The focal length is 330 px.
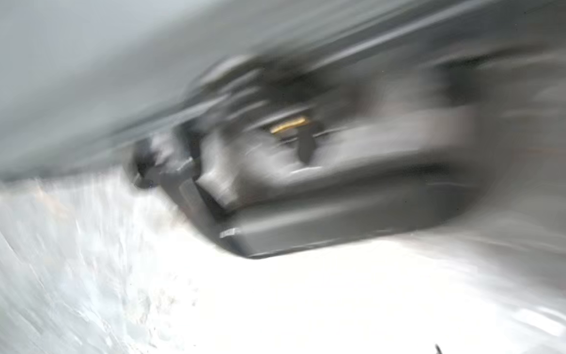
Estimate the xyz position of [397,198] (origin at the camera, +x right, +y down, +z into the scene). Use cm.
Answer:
(5.1, 0.9, 13.8)

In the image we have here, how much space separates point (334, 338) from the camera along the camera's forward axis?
0.160 metres

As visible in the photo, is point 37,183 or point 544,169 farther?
point 37,183

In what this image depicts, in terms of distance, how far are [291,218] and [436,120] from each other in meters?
0.077

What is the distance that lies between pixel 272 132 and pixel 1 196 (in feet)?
0.824

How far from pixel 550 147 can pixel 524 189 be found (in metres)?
0.017

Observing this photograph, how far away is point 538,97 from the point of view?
112mm

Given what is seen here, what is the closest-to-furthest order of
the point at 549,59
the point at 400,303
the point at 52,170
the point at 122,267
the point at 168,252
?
1. the point at 549,59
2. the point at 400,303
3. the point at 168,252
4. the point at 122,267
5. the point at 52,170

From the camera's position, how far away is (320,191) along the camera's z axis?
15.3 cm

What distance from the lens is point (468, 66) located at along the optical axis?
12.1 centimetres

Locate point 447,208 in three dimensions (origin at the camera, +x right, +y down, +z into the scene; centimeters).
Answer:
(7.0, 1.2, 13.0)

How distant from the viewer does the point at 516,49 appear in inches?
4.48

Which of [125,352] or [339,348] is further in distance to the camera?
[125,352]

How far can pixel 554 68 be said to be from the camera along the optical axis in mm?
109

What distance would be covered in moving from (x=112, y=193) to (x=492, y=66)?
21.9 centimetres

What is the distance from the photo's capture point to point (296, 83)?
0.142 meters

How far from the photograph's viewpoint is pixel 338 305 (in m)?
0.157

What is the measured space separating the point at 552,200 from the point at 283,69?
11.8 centimetres

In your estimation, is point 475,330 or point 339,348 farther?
point 339,348

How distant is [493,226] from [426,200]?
1.10 inches

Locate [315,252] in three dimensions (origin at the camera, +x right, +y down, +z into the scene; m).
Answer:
(0.017, 0.035, 0.160)

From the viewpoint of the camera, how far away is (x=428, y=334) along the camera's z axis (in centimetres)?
13.8

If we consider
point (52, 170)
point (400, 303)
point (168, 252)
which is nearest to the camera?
point (400, 303)
